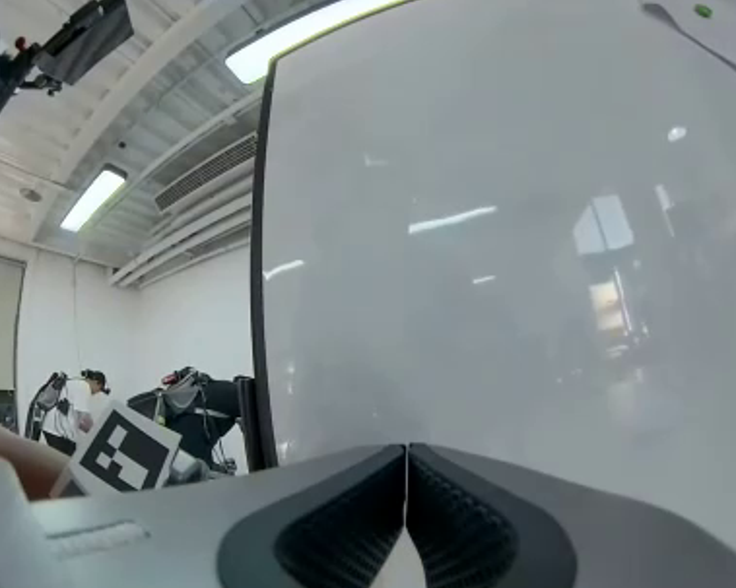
> How far does the camera sit from the spot at <344, 235>?
(a) 0.22 m (b) 0.34 m
(b)
> Okay, how far behind the spot at <484, 189> does the spot at <416, 88> sit?
(a) 0.02 m (b) 0.03 m (c) 0.06 m
(c)
> distance from camera to the spot at <136, 330>?
(a) 6.41 m (b) 1.31 m (c) 2.23 m (d) 3.78 m
(d)
> What is the true 3D distance from the spot at <474, 264> to the spot at <577, 82>?
(a) 0.27 m (b) 0.18 m
(a)
> Estimate how far the spot at <136, 330> lies from the spot at <484, 189> in the physical scene.
(a) 2.75 m (b) 1.51 m (c) 5.00 m
(c)
> Depth reading at the spot at <672, 402>?
(a) 0.17 m (b) 0.09 m (c) 0.05 m
(a)
